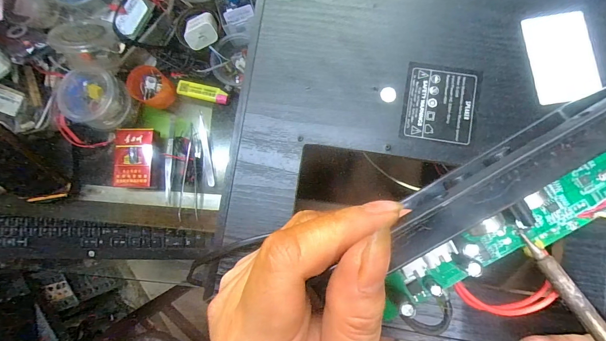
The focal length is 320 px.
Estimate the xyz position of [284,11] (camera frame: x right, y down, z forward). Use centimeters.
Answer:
(-1.3, -11.4, 22.9)

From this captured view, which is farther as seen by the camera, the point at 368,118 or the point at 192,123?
the point at 192,123

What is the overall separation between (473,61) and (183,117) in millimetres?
417

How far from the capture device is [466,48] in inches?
8.58

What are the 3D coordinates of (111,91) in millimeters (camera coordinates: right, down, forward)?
(-264, -109, 440)

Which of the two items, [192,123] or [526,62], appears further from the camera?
[192,123]

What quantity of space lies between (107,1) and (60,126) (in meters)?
0.187

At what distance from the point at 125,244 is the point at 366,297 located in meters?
0.664

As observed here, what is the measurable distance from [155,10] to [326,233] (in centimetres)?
48.2

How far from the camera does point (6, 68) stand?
0.433 metres

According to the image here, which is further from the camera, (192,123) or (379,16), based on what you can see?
(192,123)

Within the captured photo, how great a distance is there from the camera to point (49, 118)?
0.448m

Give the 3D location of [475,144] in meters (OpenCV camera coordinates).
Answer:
(0.113, -0.017, 0.208)

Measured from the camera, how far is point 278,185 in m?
0.217

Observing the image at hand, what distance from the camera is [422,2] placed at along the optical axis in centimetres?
22.2

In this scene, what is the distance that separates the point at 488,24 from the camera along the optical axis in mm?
219

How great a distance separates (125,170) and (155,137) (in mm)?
62

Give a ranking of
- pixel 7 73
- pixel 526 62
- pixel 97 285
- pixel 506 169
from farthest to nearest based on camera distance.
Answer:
pixel 97 285, pixel 7 73, pixel 526 62, pixel 506 169

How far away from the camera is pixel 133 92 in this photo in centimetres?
46.5

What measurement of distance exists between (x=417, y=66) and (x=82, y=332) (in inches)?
49.27

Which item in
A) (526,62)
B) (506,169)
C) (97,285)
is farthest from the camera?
(97,285)

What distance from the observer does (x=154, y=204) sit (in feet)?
1.615

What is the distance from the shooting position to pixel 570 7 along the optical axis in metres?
0.216
